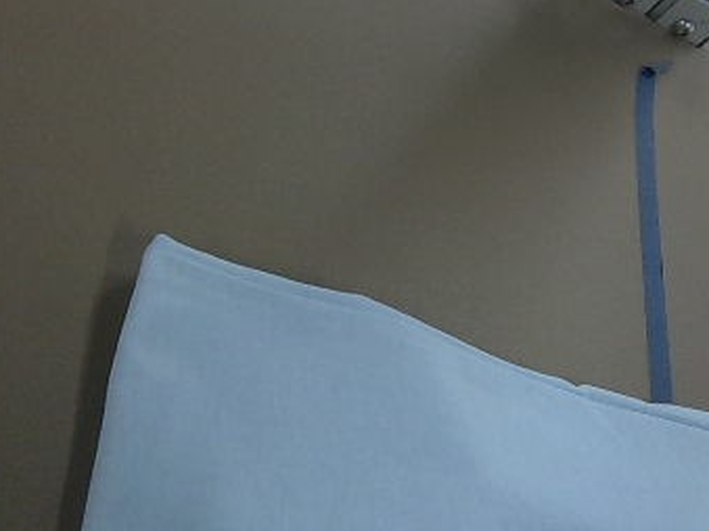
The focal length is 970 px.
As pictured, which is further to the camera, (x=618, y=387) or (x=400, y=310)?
(x=618, y=387)

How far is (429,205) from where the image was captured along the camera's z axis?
327mm

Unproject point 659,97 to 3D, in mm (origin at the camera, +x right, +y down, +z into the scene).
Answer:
(134, -74, 422)

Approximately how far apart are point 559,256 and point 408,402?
9.4 cm

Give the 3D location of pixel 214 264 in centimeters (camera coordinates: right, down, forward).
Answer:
(-3.9, 0.0, 27.5)

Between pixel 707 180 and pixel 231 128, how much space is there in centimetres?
21.8

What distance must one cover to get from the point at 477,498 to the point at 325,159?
0.381 ft

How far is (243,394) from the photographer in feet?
0.858

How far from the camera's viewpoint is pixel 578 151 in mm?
379

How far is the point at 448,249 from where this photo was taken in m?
0.322

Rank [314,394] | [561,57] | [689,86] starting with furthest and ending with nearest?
[689,86], [561,57], [314,394]

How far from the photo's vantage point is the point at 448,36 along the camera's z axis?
374mm

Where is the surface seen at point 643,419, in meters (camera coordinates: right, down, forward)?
(0.097, 0.052, 0.327)

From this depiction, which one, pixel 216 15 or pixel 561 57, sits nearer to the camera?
pixel 216 15

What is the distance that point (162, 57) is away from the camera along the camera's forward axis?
0.994 feet

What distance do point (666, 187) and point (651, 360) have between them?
8.7 cm

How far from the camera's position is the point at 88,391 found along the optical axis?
24.3 centimetres

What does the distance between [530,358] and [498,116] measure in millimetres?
100

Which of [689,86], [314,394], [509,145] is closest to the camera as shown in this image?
[314,394]

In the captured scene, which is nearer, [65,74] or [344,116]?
[65,74]

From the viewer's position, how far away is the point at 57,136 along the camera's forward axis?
0.894ft

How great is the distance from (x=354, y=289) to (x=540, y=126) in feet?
0.402

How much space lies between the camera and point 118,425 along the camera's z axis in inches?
9.51
